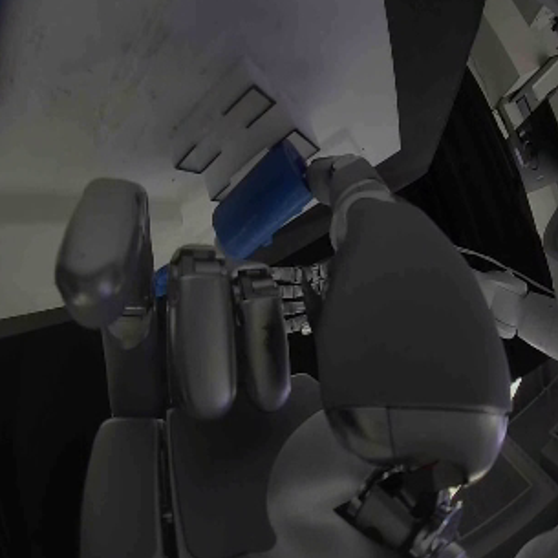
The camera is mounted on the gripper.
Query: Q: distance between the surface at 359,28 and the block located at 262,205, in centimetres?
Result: 9.0 centimetres
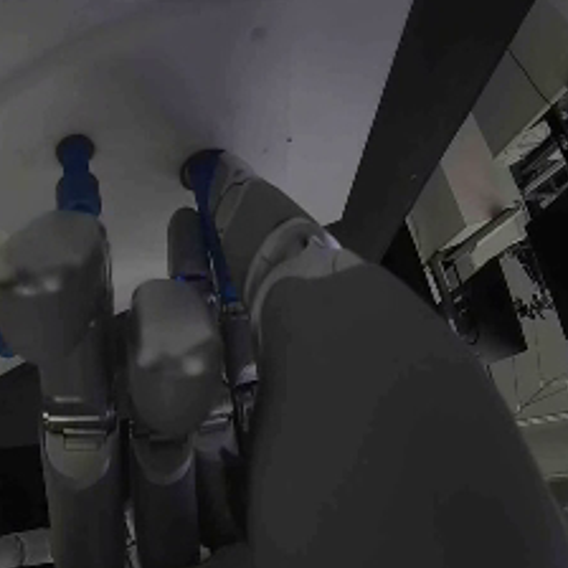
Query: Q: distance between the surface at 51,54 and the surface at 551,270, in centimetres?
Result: 122.2 centimetres
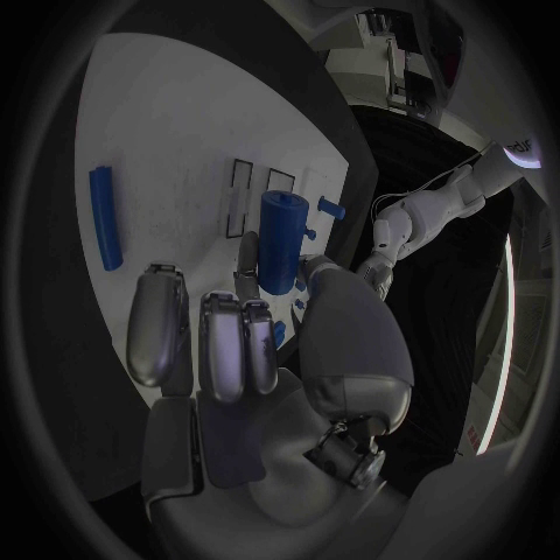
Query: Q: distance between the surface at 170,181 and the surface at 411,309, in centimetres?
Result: 93.4 centimetres
